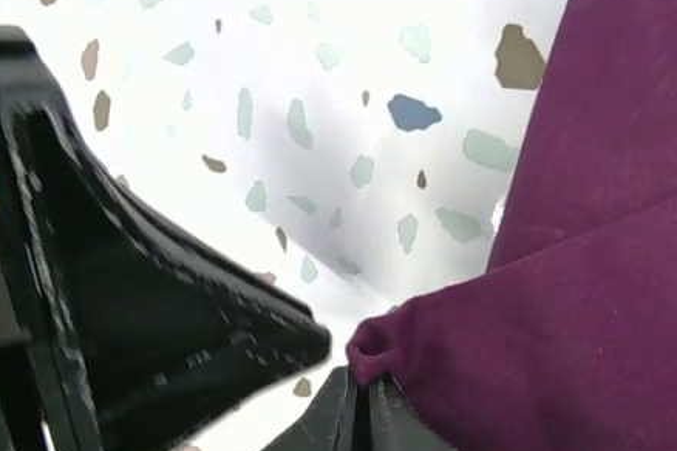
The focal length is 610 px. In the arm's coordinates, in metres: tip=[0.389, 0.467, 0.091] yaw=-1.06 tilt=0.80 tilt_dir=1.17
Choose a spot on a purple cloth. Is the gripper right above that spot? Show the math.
Purple cloth: at (646, 345)
Going straight down, the gripper lands at: (478, 312)
Offset right in the picture ≈ 0.058 m
Offset up in the picture ≈ 0.010 m, after correcting for the viewing angle (in raw pixels, the point is below the landing spot)
Picture right, in the arm's axes = (cos(yaw), sin(yaw)) = (cos(-1.06), sin(-1.06)) = (0.489, -0.872)
Picture up, in the arm's axes = (-sin(yaw), cos(yaw)) = (0.872, 0.489)
Move = offset right · picture right + offset up · picture up = 0.058 · (0.489, -0.872) + 0.010 · (0.872, 0.489) = (0.037, -0.046) m
New position = tip + move = (0.389, 0.467) + (0.037, -0.046) = (0.426, 0.421) m
Length of the move = √(0.037² + (-0.046)²) = 0.059 m
Lined up (within 0.02 m)? 0.059 ≥ 0.02, so no
